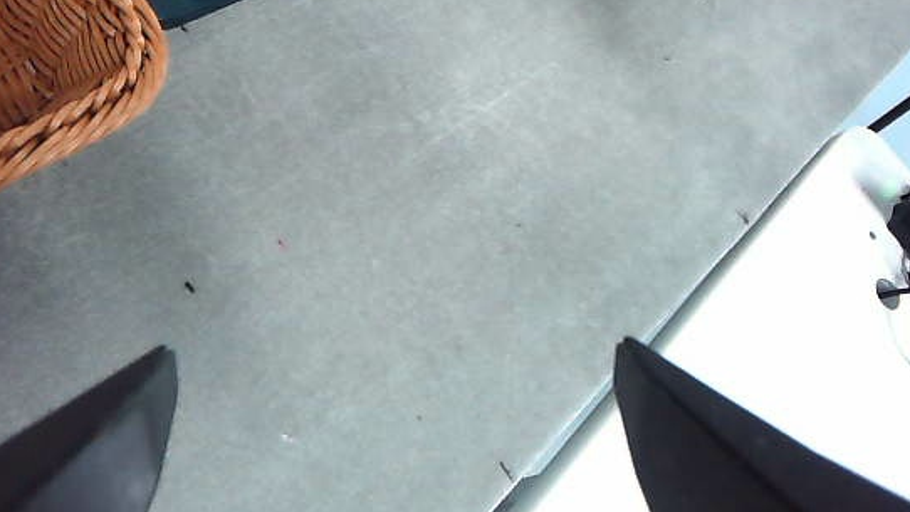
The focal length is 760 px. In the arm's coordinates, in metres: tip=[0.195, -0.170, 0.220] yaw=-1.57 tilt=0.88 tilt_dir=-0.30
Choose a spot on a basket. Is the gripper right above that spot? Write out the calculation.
Basket: at (56, 61)
Going straight down, the gripper lands at: (228, 484)
Gap right in the picture ≈ -0.086 m
Gap up in the picture ≈ 0.151 m
Picture right, in the arm's axes = (cos(yaw), sin(yaw)) = (cos(-1.57), sin(-1.57)) = (0.001, -1.000)
Picture up, in the arm's axes = (-sin(yaw), cos(yaw)) = (1.000, 0.001)
Move = gap right * picture right + gap up * picture up = -0.086 * (0.001, -1.000) + 0.151 * (1.000, 0.001) = (0.151, 0.086) m
Target = tip + move = (0.195, -0.170) + (0.151, 0.086) = (0.346, -0.084) m
Distance to move = sqrt(0.151^2 + 0.086^2) = 0.174 m
Lined up (within 0.02 m)? 0.174 >= 0.02, so no
